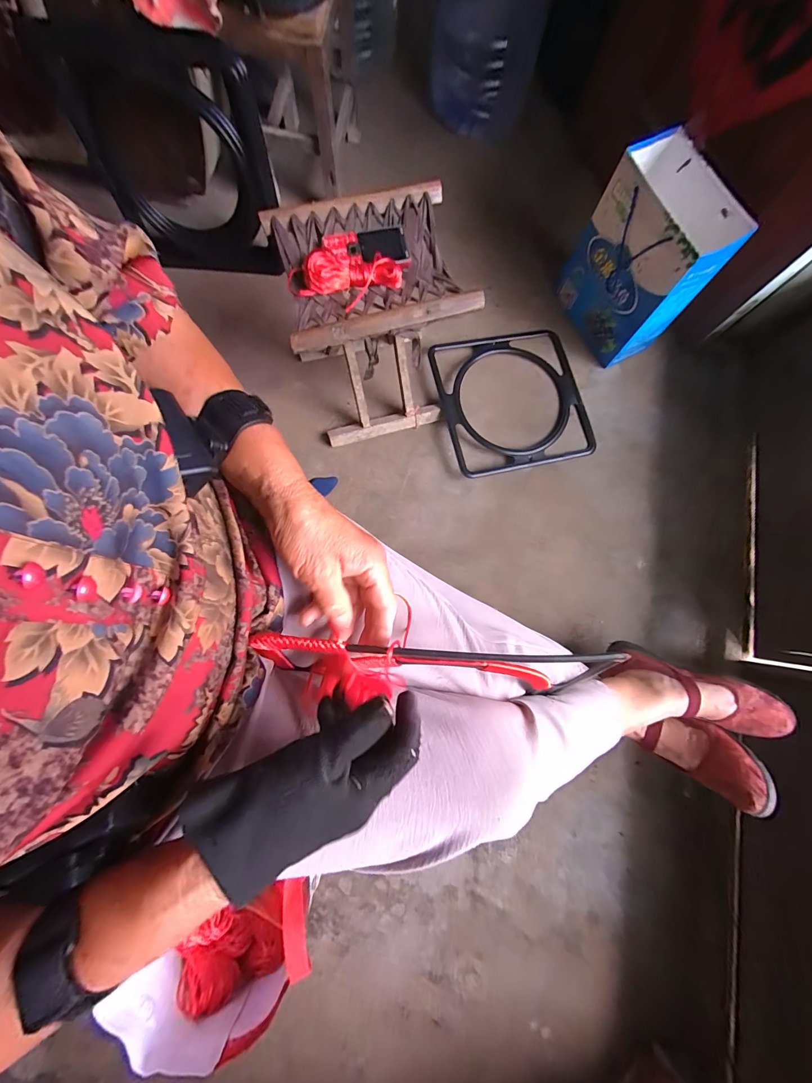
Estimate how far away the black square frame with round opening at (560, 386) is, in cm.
82.9
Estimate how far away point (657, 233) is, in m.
0.690
